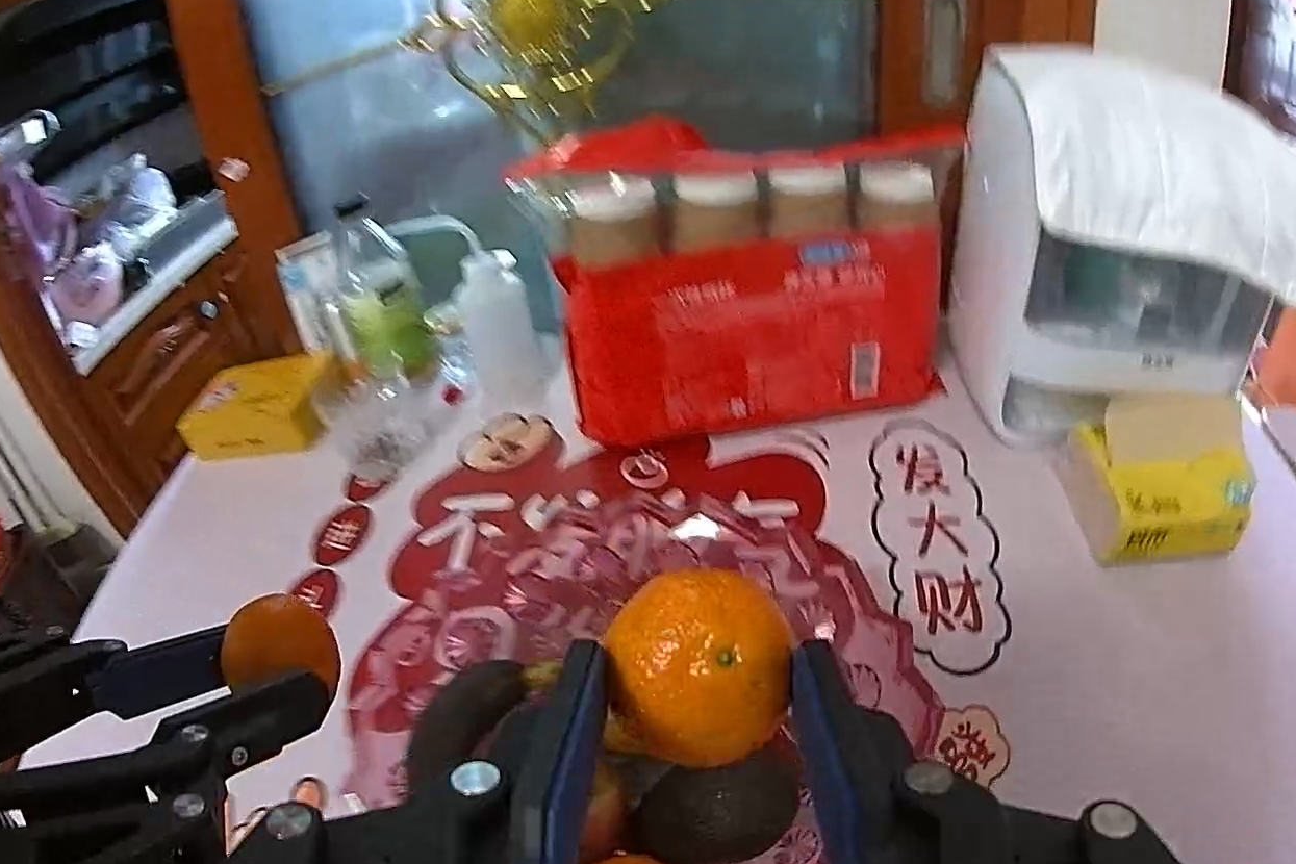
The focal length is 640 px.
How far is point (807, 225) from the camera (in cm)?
40.4
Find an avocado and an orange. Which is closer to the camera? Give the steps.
Avocado: at (722, 814), depth ≈ 24.3 cm
Orange: at (699, 645), depth ≈ 11.4 cm
Compare the depths: 11.4 < 24.3
Closer: orange
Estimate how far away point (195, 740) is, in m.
0.098
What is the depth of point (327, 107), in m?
0.474
